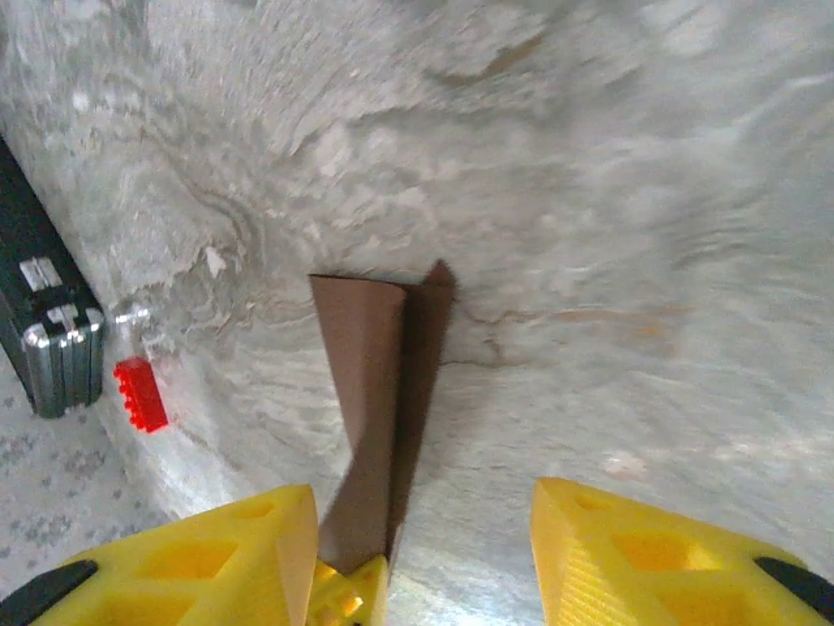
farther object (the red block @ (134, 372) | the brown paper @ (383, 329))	The red block
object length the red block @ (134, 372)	67 mm
